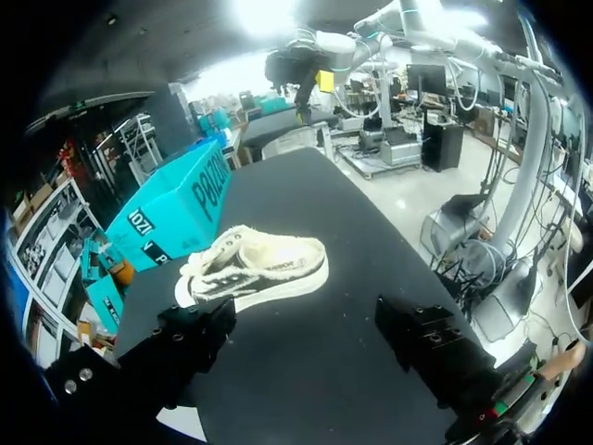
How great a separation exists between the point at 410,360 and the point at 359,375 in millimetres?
163

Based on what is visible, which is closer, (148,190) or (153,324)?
(153,324)

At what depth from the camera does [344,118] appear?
2.78 metres

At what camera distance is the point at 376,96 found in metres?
1.65

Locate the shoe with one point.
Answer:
(255, 268)

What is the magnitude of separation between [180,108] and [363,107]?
3041 millimetres

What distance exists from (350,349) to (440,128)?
2095mm

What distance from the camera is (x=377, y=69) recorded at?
1260 mm

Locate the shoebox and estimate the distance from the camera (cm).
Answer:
[176, 209], 32.2 cm

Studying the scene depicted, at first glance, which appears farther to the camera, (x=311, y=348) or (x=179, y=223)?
(x=179, y=223)

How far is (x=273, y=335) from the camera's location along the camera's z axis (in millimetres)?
239

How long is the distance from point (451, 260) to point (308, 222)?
893 millimetres

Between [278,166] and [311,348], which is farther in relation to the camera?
[278,166]

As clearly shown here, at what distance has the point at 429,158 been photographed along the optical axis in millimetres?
1741

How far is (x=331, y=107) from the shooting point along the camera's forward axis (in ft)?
12.29

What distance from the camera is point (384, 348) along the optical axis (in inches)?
7.71

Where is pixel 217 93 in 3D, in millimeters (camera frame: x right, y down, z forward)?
(-2436, -3740, 3926)

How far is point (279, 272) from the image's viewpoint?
0.24 m

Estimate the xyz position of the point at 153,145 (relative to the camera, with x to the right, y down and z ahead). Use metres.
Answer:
(-2.805, -1.570, 2.492)
